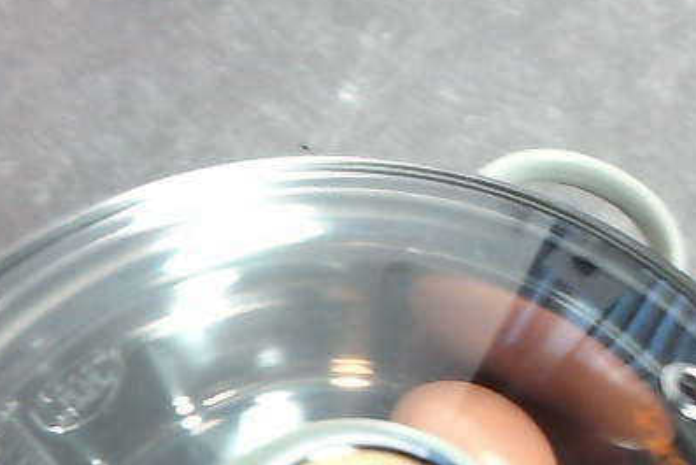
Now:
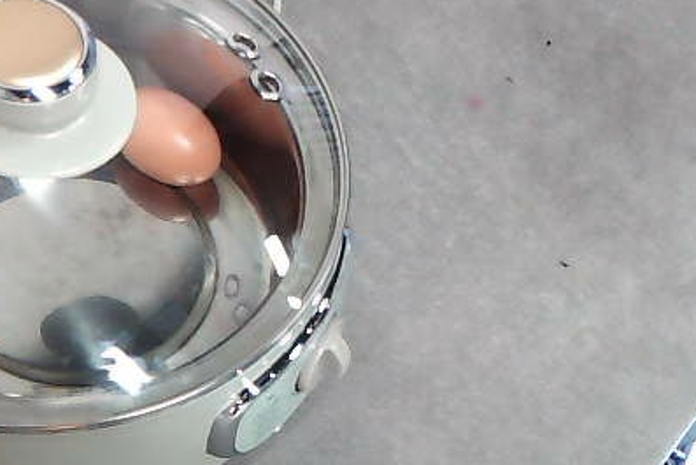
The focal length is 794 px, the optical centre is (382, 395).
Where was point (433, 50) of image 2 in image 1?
out of view
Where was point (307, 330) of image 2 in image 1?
out of view
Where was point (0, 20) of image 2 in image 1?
out of view
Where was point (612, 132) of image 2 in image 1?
out of view
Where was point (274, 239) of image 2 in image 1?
out of view
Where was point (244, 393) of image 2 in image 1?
out of view
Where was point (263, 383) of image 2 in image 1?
out of view
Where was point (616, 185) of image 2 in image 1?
out of view
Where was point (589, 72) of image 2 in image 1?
out of view
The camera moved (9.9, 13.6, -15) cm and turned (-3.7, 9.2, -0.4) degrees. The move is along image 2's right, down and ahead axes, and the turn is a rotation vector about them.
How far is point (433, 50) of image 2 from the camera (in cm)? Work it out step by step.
In image 1: out of view, so can't triangulate
Estimated depth ≈ 56.2 cm
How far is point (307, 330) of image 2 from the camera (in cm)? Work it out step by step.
In image 1: out of view, so can't triangulate
Estimated depth ≈ 33.5 cm
